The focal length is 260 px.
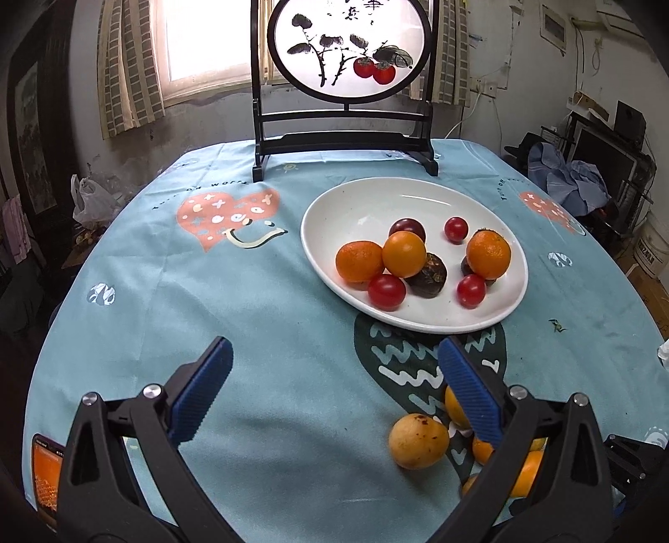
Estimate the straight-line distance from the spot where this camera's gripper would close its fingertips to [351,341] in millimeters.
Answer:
78

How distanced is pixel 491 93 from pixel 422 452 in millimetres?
1471

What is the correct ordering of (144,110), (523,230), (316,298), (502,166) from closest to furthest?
1. (316,298)
2. (523,230)
3. (502,166)
4. (144,110)

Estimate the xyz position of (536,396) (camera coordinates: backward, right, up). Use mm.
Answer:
(-150, 176, -115)

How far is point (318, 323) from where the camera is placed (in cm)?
21.3

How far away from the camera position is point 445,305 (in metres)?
0.223

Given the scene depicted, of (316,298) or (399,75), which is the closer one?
(316,298)

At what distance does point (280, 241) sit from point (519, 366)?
0.923ft

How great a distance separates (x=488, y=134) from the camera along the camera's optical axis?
104.8 cm

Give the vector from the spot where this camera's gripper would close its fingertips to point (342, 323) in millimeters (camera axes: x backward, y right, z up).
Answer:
(-83, 7, -15)

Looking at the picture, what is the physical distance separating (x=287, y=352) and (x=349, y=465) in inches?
3.93

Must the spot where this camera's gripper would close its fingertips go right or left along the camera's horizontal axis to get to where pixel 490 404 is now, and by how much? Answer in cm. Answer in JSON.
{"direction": "right", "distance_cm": 5.1}

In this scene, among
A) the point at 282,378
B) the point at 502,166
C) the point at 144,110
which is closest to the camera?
the point at 282,378

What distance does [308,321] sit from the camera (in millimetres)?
215

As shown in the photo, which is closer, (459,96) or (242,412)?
(242,412)

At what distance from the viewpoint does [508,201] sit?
1.255 ft

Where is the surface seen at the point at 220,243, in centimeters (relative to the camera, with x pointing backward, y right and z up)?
(-28.5, -13.6, 2.5)

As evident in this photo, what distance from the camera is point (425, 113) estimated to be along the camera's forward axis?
0.444 metres

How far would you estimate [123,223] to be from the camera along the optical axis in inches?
12.04

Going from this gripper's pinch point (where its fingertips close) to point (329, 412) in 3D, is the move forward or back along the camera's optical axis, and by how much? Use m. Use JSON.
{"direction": "forward", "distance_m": 0.028}

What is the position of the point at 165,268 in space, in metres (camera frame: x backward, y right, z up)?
(-0.252, -0.196, -0.004)

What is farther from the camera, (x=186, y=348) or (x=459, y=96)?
(x=459, y=96)

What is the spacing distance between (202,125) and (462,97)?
1122 millimetres

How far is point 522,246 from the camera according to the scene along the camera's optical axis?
0.952 ft

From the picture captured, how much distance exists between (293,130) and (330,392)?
3.509 ft

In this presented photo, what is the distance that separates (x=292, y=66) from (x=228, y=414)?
535 millimetres

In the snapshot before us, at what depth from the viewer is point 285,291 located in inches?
9.36
